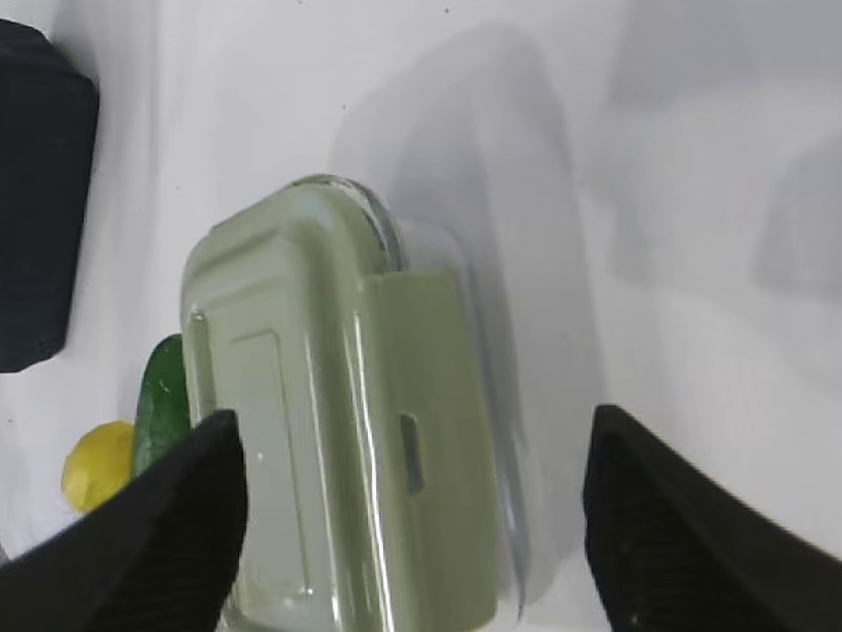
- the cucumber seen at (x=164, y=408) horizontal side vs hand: left
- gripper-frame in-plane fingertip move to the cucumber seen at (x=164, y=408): 0.112 m left and 0.101 m down
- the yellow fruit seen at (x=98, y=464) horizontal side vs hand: left
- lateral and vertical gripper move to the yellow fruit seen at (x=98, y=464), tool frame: 0.175 m left and 0.172 m down
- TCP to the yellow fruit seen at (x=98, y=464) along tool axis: 0.229 m
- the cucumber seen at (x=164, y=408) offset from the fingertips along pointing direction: 0.176 m
